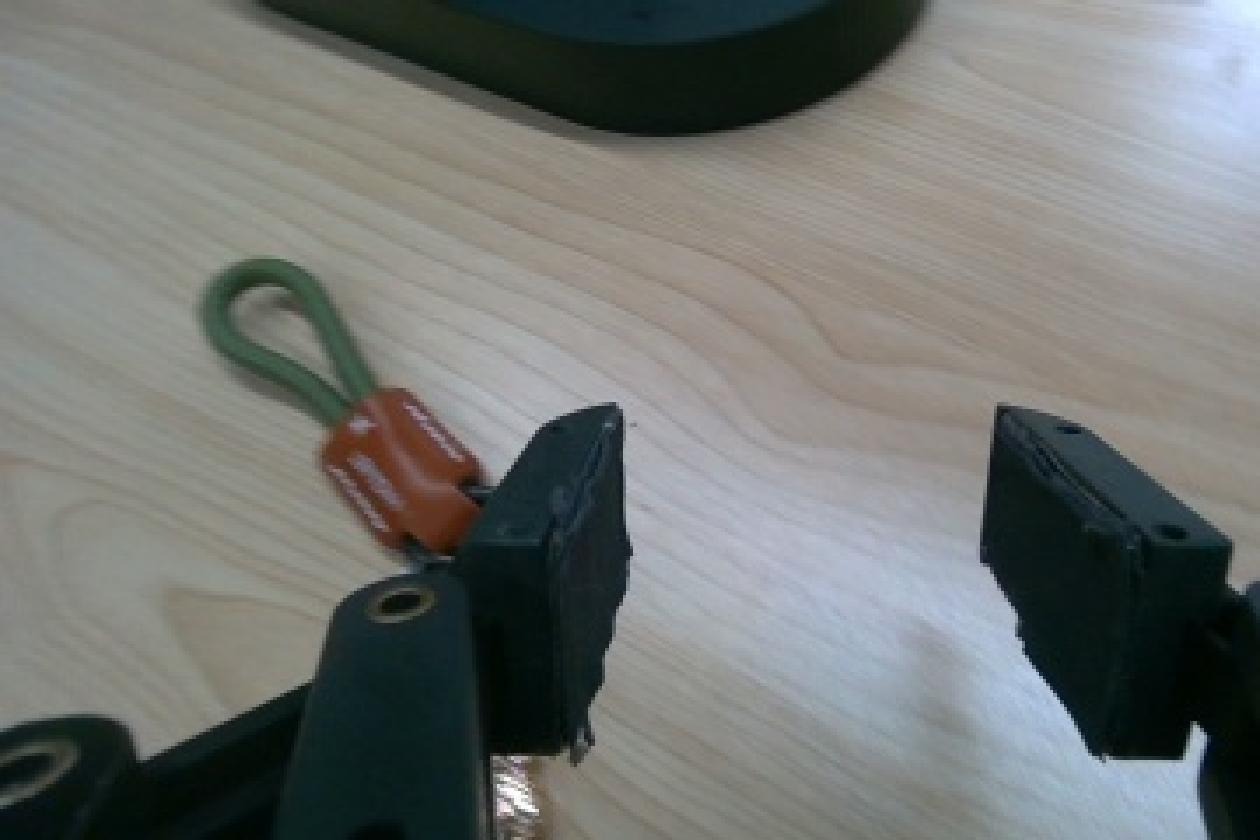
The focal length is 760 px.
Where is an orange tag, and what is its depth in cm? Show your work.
Position in the image: (400, 467)
Edges: (362, 517), (448, 435)
Span in pixels = √((448 − 362)² + (517 − 435)²) = 119 px
True span ≈ 2.5 cm
Depth = focal length × true span ÷ span in pixels = 760 × 2.5 ÷ 119 = 16.0 cm
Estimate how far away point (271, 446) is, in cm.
18.4
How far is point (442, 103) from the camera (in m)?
0.24
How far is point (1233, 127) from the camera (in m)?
0.20
